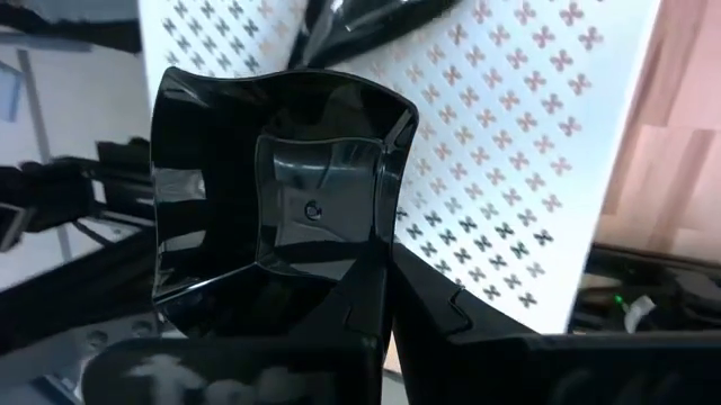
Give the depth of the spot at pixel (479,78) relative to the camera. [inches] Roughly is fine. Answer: It's roughly 6 inches from the lens.
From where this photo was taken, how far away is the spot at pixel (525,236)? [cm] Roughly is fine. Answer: I'd say 16 centimeters.
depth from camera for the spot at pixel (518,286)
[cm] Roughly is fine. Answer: That's 17 centimeters.
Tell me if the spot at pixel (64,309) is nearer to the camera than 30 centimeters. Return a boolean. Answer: true
